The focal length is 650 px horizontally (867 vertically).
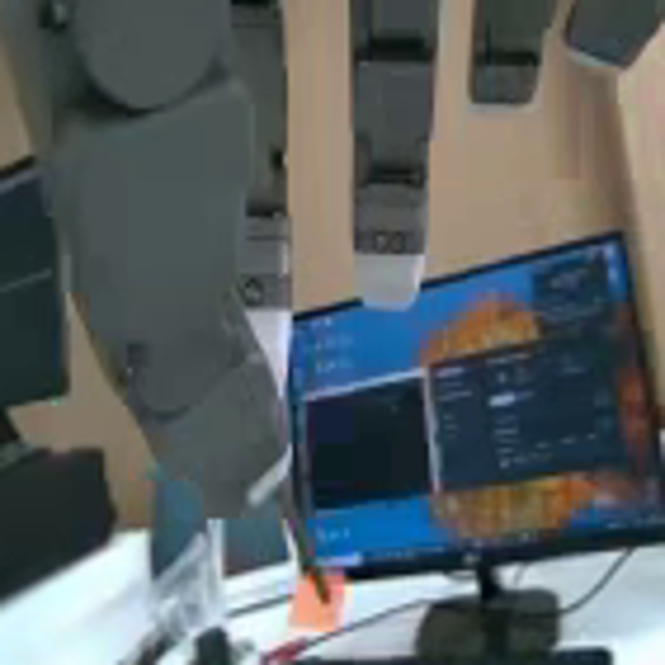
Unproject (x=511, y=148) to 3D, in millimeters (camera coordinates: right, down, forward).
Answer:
(738, -571, 2593)

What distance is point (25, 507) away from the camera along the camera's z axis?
1.09 meters

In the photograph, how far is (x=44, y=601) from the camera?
42.39 inches

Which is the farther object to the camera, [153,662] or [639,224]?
[639,224]

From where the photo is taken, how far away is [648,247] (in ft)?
7.49

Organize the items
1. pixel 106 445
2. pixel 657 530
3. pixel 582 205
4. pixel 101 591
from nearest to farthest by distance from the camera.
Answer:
pixel 657 530 < pixel 101 591 < pixel 582 205 < pixel 106 445

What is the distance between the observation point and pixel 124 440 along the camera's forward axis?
9.634 feet

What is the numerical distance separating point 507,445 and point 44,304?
77.4 centimetres

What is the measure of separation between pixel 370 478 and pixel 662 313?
1712 mm

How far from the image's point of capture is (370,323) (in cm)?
102.9

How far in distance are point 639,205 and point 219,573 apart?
6.026 feet

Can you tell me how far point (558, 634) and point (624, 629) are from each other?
0.09 metres

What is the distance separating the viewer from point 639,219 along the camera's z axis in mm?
2290

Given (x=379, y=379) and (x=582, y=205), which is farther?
(x=582, y=205)

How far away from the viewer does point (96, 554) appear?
121.9 cm

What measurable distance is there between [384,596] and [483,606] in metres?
0.22

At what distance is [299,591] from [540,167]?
1960 mm

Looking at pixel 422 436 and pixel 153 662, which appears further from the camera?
pixel 153 662

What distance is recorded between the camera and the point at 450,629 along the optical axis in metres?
0.96

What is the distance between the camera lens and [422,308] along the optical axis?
1.00 metres

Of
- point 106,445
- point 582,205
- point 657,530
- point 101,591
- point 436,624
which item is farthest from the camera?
point 106,445

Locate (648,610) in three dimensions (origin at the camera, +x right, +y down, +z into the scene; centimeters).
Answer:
(43.4, 28.7, 89.4)

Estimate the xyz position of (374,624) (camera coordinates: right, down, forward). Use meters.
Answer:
(0.069, 0.351, 1.068)
